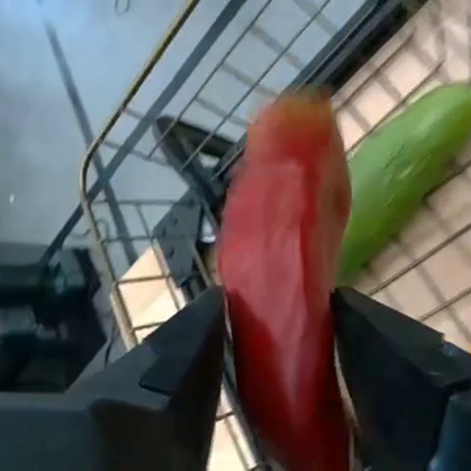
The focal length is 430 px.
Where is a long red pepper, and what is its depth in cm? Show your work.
Position in the image: (287, 203)
Opposite edges: (222, 281), (332, 282)
Apparent size = √((332 − 222)² + (282 − 281)²) = 110 px
Real size ≈ 2.5 cm
Distance = focal length × real size ÷ apparent size = 430 × 2.5 ÷ 110 = 9.8 cm
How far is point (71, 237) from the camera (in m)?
2.158
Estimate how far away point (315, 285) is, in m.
0.090
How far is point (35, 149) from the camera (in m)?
2.482
